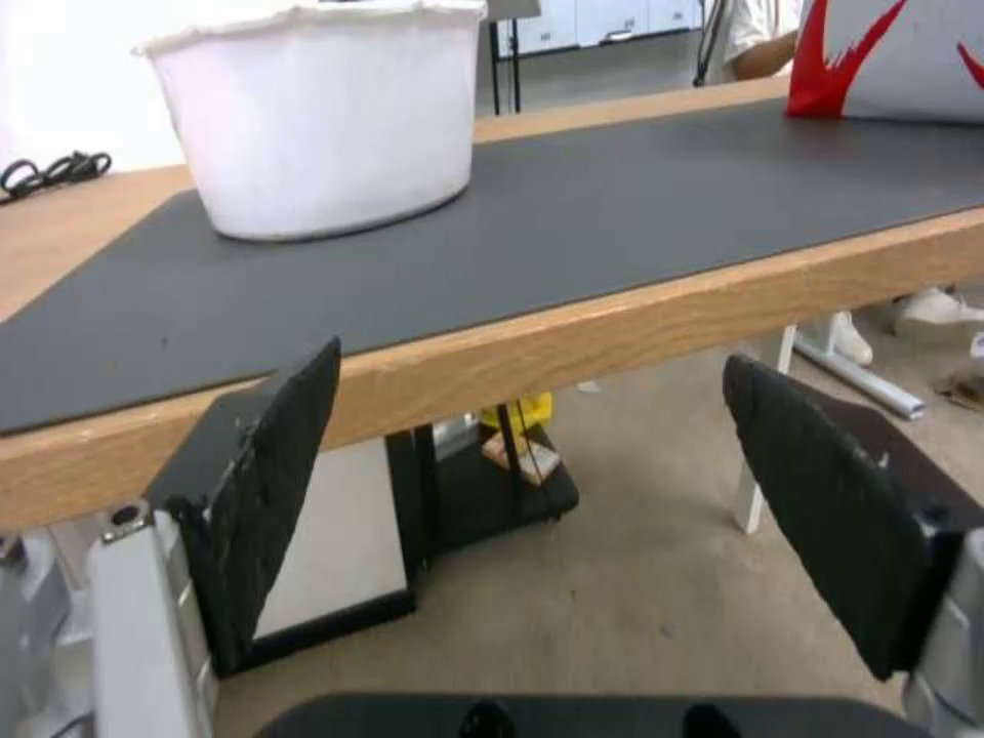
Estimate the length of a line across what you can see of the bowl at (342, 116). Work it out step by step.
Actual span ≈ 19.0 cm
Endpoints: (174, 128), (475, 108)
Apparent span = √((475 − 174)² + (128 − 108)²) = 302 px
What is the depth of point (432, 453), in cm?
119.3
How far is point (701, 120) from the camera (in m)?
0.55
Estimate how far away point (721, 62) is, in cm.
203.9
